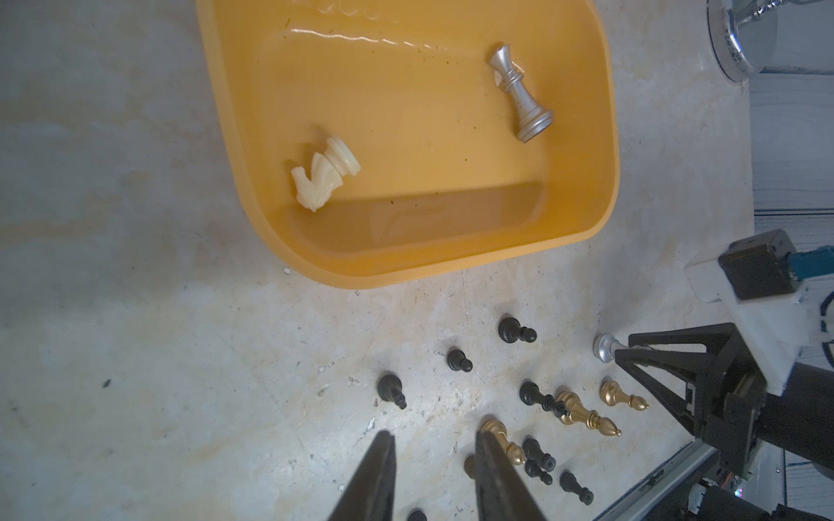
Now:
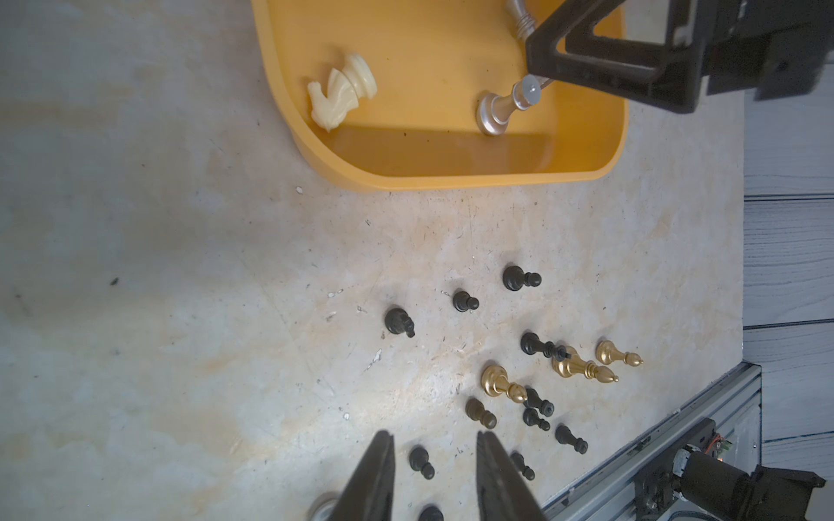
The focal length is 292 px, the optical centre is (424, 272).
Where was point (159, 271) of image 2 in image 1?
[150, 368]
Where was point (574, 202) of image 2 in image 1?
[571, 243]
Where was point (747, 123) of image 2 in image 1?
[754, 137]
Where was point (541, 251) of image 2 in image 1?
[537, 298]
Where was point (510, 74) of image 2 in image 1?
[498, 127]
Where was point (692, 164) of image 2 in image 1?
[695, 188]
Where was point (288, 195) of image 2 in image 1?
[275, 276]
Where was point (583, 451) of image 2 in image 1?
[588, 502]
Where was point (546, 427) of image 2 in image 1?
[549, 481]
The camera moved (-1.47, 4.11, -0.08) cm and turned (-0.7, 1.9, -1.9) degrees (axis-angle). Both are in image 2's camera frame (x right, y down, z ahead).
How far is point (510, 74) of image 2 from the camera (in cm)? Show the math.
Match in image 1: (498, 127)
Lens distortion: small, but non-square pixels can throw off triangulation
Estimated depth ~ 24.5 cm
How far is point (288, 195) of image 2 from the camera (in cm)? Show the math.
Match in image 1: (275, 276)
Lens distortion: small
Corrected for the turn = (275, 276) rotated by (0.7, -1.9, 1.9) degrees = (263, 267)
Shift in y = 267 - 195 = 72 px
Pixels from centre = 267 - 272 = -5 px
Depth = (focal length * move down - pixels from centre * move ahead) / shift = (292 * 4.11 - (-5) * (-0.08)) / 72 = (1200.12 - 0.4) / 72 = 1199.72 / 72 = 16.7 cm
